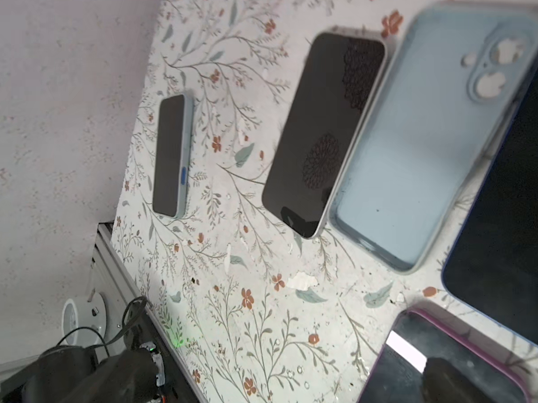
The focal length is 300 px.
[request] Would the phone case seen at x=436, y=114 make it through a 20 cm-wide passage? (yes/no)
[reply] yes
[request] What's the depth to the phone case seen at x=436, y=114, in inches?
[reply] ~7.5 in
